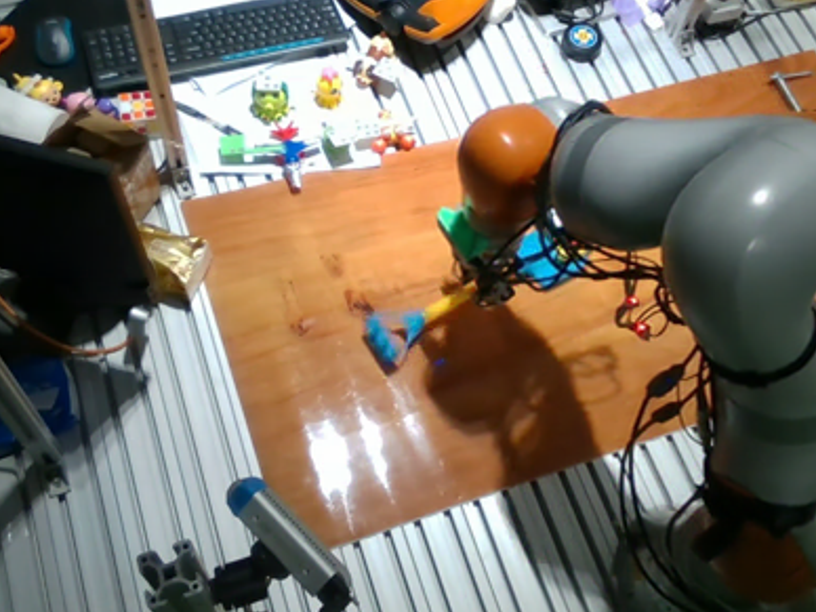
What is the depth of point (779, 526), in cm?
91.8
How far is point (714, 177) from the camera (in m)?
0.779
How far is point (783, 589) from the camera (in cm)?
94.9
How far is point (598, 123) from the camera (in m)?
0.959
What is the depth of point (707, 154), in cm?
86.7
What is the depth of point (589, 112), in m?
1.084
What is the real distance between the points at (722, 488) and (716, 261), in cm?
30.3
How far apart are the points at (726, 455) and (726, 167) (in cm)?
30.7
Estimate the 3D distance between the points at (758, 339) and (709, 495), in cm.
24.5
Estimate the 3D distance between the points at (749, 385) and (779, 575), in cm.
21.9
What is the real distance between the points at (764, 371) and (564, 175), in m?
0.275
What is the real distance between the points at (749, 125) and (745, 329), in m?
0.197
